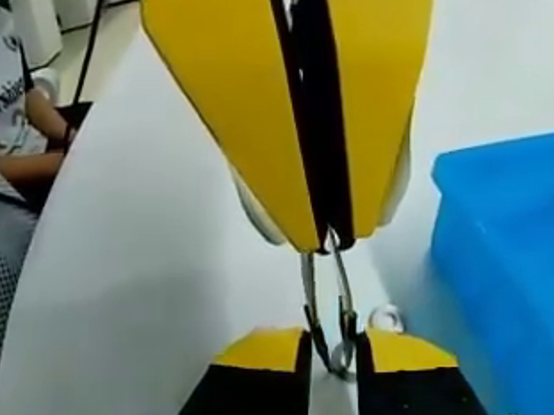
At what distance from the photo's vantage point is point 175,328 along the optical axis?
159 millimetres

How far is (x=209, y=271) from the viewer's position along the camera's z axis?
0.593 ft

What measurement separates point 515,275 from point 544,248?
8.4 centimetres

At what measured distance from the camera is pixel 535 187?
0.535 ft

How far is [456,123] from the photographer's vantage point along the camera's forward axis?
249mm

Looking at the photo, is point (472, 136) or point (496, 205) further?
point (472, 136)

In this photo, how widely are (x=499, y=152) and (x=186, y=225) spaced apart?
0.534 feet

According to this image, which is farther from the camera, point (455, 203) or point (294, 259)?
point (294, 259)

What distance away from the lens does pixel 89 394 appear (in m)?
0.136

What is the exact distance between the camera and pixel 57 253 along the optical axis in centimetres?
19.6

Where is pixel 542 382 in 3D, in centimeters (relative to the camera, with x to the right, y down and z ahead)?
(8.0, 5.9, 8.8)

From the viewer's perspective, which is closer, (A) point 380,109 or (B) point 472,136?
(A) point 380,109

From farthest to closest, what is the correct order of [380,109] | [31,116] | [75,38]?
[75,38] > [31,116] > [380,109]

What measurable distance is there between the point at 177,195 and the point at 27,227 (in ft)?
0.362

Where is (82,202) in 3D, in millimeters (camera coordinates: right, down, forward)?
(-128, 0, 225)

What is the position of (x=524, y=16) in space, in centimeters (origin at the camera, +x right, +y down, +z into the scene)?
(38.8, -30.0, 44.8)

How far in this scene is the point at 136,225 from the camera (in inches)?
8.16

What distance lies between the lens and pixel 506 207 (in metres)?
0.166

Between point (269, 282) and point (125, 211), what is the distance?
103 mm

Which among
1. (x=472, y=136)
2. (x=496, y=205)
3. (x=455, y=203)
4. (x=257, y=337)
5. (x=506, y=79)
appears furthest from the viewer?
(x=506, y=79)

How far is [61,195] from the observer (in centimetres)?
23.3

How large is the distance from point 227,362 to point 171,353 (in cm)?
7.5

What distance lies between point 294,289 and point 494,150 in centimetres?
10.9
